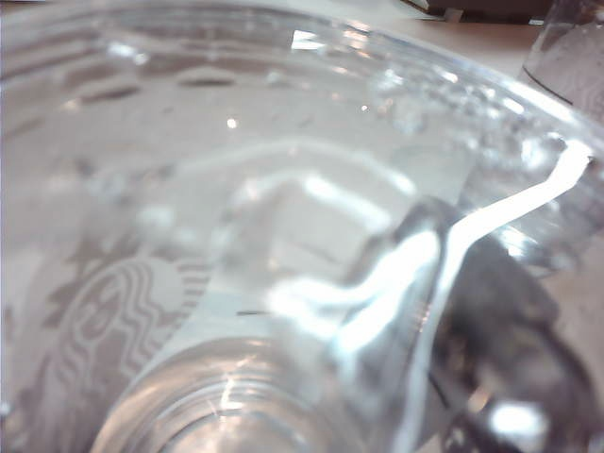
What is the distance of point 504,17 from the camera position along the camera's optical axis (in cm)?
72.2

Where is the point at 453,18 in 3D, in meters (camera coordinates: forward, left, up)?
(0.662, -0.220, 0.321)

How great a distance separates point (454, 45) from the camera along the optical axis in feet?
1.896

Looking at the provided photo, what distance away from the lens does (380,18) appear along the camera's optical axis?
0.585m

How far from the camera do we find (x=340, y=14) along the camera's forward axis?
0.549m

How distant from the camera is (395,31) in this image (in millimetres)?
557

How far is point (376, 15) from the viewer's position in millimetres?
593

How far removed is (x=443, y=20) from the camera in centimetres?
66.8

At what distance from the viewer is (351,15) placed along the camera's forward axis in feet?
1.834

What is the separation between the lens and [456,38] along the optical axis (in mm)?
612
